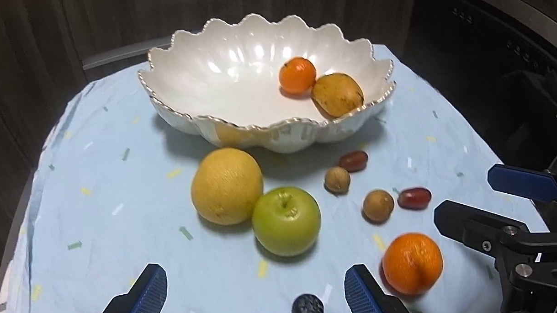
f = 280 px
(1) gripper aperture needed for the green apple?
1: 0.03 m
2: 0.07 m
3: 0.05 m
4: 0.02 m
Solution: 3
